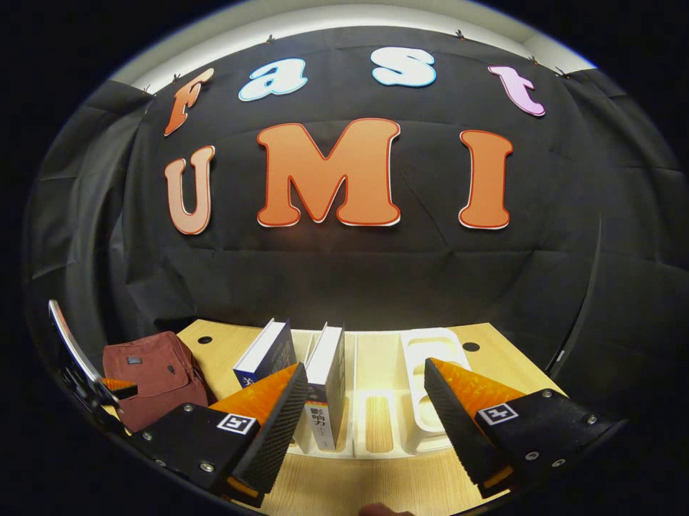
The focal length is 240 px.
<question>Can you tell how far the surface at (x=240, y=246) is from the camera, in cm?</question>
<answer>61.7 centimeters.</answer>
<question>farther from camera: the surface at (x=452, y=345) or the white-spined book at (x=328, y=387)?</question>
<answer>The surface at (x=452, y=345).</answer>
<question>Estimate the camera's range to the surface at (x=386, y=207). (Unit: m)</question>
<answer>0.517 meters.</answer>
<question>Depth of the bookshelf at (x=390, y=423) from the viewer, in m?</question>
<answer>0.322 meters.</answer>
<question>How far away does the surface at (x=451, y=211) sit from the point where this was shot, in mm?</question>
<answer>508 millimeters.</answer>
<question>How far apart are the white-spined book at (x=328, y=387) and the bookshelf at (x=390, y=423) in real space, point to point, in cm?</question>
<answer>23.1 centimeters.</answer>
